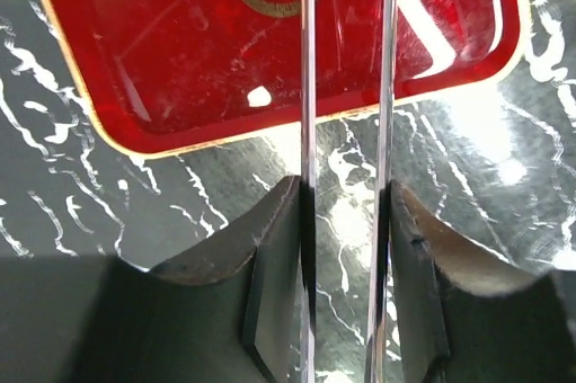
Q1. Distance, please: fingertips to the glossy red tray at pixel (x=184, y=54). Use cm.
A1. My estimate: 15.1 cm.

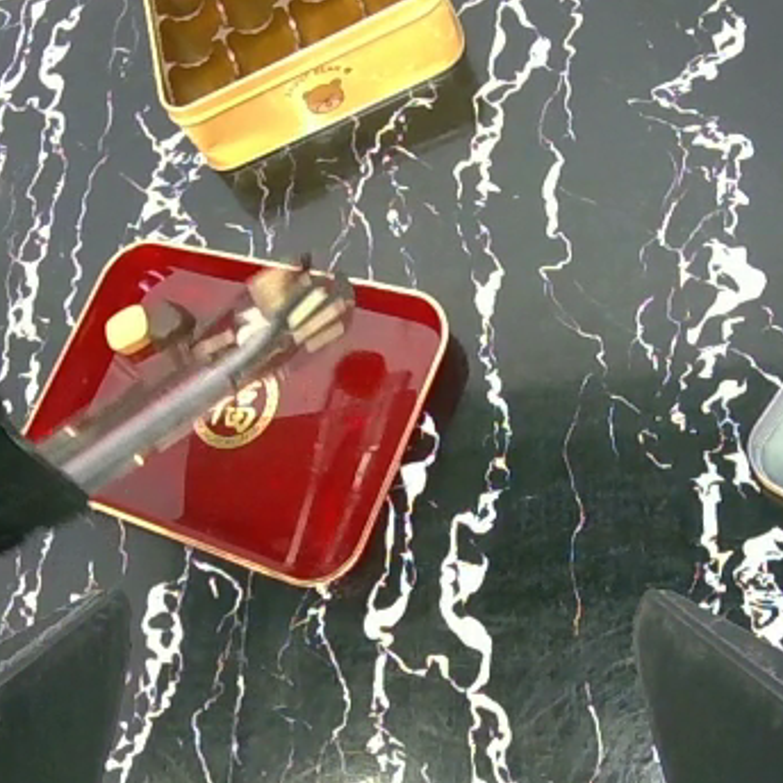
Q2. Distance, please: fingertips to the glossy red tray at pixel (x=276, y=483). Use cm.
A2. My estimate: 34.4 cm.

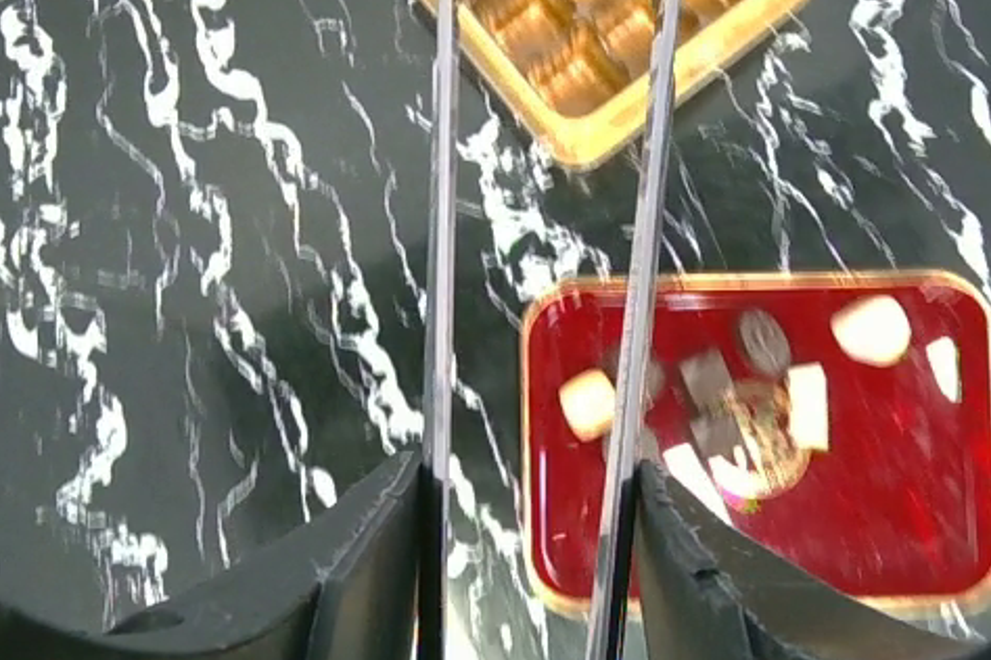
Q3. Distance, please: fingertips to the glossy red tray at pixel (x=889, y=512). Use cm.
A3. My estimate: 33.3 cm.

